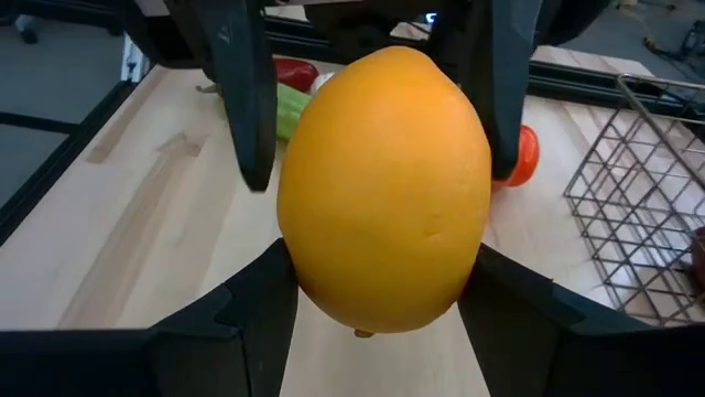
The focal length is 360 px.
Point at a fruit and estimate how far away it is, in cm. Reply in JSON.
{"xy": [382, 203], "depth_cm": 7.7}
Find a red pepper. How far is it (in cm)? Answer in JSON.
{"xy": [297, 73], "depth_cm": 40.8}
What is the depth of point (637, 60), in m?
2.794
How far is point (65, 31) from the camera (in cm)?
195.4
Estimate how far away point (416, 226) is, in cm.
7.7
